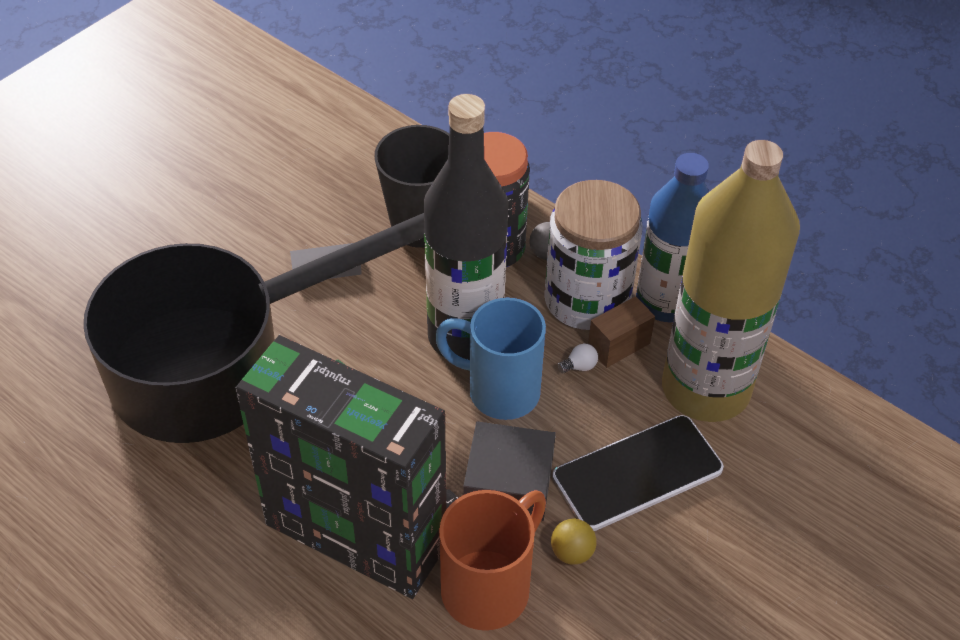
Can you tell if point <698, 126> is closer to the camera than the bulb at <580, 359>? no
The bottle at <731, 288> is how far from the camera (meters)? Answer in a sentence. The bottle at <731, 288> appears at a camera distance of 1.112 m.
Distance of the mug at <488, 545> from the lens (meters)? Answer in a sentence. Judging by eye, the mug at <488, 545> is 1.158 m from the camera.
Could you tell me how far apart point <806, 488> and the bulb at <580, 359> really are (meters)? Answer in a sentence. Point <806, 488> and the bulb at <580, 359> sit about 0.243 m from each other.
For this image, determine the depth of point <806, 488>. Report lengths in meters. Answer in a sentence. The image puts point <806, 488> at a depth of 1.216 m.
